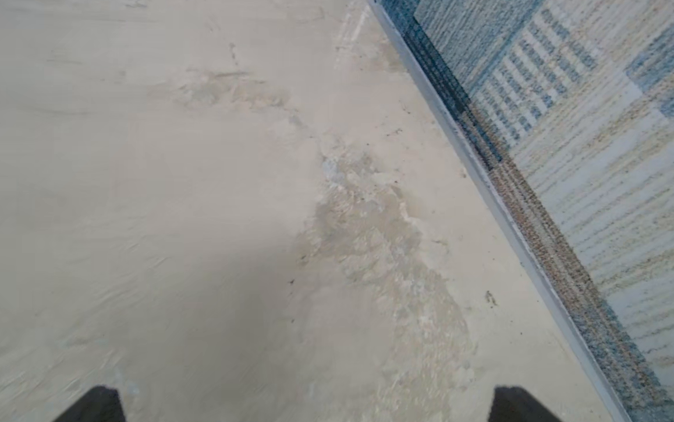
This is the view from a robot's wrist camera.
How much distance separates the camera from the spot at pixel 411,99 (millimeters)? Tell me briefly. 362 mm.
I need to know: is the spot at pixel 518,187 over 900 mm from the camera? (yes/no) no
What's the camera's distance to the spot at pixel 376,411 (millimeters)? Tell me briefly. 222 mm, roughly.
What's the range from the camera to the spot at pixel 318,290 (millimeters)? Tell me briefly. 243 mm.
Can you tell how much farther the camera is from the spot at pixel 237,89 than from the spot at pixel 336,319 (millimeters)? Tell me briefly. It's 65 mm farther away.
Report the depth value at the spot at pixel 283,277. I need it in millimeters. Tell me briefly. The camera is 239 mm from the spot at pixel 283,277.
